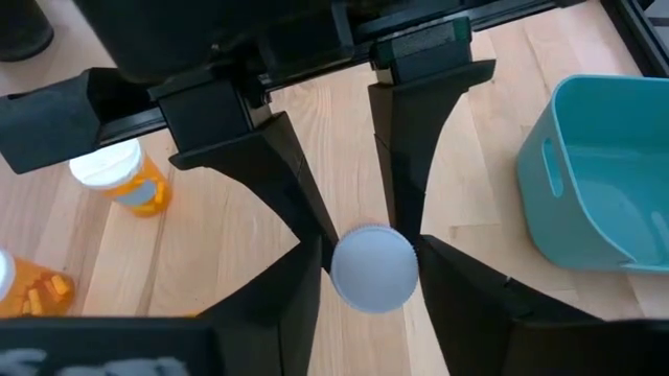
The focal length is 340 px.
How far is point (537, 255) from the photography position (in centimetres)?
27.6

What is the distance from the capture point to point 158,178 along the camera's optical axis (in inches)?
10.23

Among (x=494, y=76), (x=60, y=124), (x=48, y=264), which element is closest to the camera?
(x=60, y=124)

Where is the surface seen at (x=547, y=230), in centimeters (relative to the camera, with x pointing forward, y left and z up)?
(25.3, -15.9, -3.1)

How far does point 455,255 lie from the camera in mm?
88

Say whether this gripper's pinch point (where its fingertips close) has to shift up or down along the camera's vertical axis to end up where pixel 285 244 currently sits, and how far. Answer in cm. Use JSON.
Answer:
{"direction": "down", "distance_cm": 2.6}

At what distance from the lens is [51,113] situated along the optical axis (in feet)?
0.285

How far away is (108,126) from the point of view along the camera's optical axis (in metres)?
0.094

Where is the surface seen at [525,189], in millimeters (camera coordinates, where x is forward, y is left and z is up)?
(285, -160, 0)

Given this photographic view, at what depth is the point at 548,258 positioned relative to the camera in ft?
0.882

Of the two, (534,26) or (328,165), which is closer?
(328,165)

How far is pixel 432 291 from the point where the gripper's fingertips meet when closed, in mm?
25

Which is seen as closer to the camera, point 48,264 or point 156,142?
point 48,264

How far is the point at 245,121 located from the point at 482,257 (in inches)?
9.43

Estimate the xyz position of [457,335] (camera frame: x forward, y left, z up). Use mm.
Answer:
(79, -28, -34)

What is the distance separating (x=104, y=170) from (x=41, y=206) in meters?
0.108

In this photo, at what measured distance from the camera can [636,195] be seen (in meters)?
0.303

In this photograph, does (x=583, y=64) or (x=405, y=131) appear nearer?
(x=405, y=131)

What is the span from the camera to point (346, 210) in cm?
28.5

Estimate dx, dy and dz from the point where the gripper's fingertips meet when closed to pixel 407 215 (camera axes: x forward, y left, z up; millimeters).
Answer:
(11, -15, 9)

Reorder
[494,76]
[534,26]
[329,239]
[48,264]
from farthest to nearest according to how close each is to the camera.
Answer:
1. [534,26]
2. [494,76]
3. [48,264]
4. [329,239]

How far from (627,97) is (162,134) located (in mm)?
397

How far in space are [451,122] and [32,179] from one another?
14.85 inches

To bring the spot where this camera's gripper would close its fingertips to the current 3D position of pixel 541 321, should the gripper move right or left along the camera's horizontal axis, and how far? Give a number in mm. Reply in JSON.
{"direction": "right", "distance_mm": 24}

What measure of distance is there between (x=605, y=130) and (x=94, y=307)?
442mm

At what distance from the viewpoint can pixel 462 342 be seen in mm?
76

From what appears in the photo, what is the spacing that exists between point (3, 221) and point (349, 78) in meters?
0.323
